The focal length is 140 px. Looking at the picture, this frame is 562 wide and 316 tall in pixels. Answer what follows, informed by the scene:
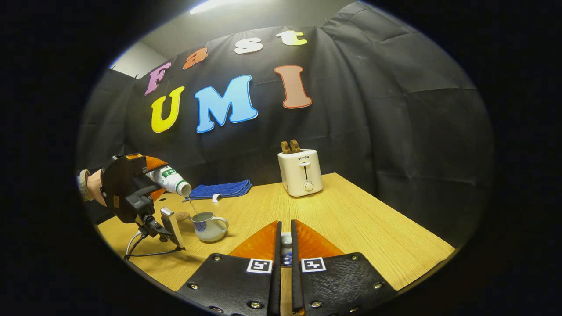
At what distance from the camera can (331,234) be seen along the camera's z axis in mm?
223

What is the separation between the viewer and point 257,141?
702 millimetres

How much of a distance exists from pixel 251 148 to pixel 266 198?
318 mm

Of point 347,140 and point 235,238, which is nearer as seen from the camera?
point 235,238

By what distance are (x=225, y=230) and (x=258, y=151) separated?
1.647 feet

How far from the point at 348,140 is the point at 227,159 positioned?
25.05 inches

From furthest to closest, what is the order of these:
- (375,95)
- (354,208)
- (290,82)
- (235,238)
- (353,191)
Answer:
1. (290,82)
2. (375,95)
3. (353,191)
4. (354,208)
5. (235,238)

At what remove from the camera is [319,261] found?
0.209ft

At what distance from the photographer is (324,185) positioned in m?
0.53

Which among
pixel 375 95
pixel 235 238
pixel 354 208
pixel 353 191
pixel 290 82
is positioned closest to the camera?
pixel 235 238

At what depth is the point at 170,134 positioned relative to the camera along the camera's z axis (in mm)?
672

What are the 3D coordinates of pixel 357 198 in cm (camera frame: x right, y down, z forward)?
(21.3, 11.8, 34.6)

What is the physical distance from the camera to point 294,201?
444mm

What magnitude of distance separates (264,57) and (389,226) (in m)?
1.04

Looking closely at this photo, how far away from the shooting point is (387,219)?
0.21 metres

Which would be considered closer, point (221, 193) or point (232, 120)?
point (221, 193)

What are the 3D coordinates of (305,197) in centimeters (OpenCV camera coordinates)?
(8.1, 13.8, 45.8)

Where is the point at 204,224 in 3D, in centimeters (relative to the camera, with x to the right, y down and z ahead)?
(-16.9, 15.4, 24.3)

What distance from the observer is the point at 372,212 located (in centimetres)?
25.1

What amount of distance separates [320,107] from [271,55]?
1.678 feet

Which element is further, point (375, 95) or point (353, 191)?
point (375, 95)

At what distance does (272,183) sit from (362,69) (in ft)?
2.76

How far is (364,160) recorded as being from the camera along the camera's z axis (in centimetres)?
57.1
